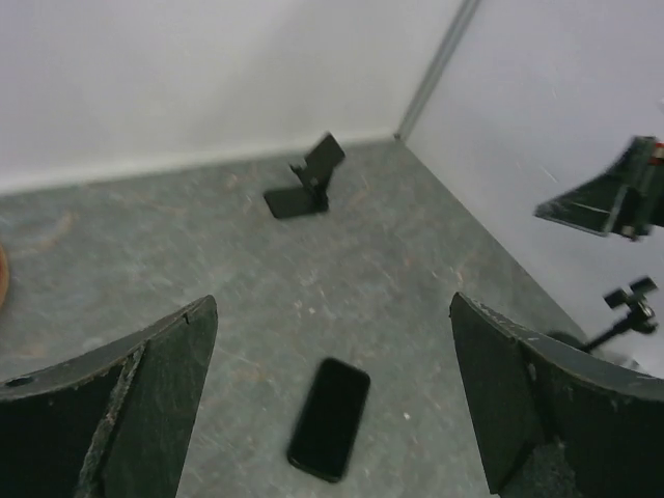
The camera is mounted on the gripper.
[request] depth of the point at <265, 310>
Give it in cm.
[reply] about 60.1 centimeters
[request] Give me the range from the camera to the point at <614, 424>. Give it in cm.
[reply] about 6.0 centimeters
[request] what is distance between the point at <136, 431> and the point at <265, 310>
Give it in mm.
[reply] about 518 millimeters
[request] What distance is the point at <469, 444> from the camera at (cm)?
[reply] about 57.1 centimeters
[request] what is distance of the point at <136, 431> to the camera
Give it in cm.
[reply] about 8.9 centimeters
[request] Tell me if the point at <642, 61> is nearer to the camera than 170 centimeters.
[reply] yes
